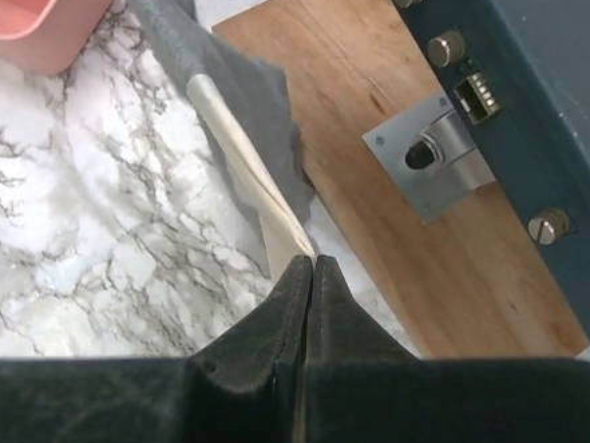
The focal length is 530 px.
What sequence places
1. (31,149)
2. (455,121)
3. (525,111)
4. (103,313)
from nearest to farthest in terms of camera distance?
(525,111) < (455,121) < (103,313) < (31,149)

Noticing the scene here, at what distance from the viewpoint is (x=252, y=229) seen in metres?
0.480

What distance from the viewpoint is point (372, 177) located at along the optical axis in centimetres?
48.0

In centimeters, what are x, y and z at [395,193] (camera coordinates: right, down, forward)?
(9.2, -2.6, 47.7)

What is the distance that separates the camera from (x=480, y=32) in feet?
0.510

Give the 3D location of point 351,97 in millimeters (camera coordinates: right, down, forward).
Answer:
(54, -119, 496)

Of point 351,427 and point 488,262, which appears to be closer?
point 351,427

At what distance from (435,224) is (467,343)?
0.354ft

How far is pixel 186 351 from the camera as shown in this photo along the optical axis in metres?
0.455

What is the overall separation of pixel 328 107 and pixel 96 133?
0.216m

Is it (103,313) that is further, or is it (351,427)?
(103,313)

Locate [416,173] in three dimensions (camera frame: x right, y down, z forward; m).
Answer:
(0.113, -0.044, 0.477)

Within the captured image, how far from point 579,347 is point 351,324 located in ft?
1.450

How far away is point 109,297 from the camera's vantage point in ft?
1.524

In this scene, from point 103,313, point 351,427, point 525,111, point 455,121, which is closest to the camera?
point 351,427

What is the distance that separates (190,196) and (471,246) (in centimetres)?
25.9

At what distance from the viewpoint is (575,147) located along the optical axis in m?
0.146

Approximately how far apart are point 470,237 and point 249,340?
416mm

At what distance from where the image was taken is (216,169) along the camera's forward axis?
0.492 meters

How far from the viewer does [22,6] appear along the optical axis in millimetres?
513

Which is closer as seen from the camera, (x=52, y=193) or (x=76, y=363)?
(x=76, y=363)

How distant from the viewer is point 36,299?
0.465m

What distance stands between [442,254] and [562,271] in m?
0.294
